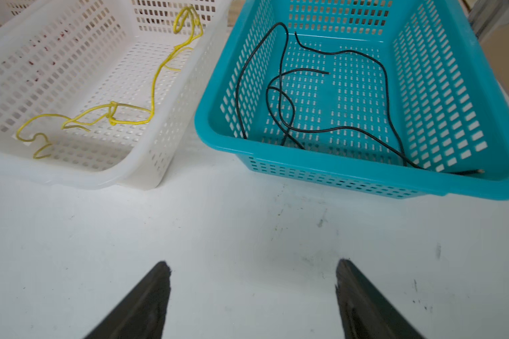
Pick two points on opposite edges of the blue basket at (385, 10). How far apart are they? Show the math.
Real size ~ 26.4 cm
Edge pixels: (211, 76), (497, 82)
Size in pixels = sqrt((497 - 211)**2 + (82 - 76)**2) = 286 px
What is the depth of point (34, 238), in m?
0.258
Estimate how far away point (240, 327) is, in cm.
20.6
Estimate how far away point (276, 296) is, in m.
0.216
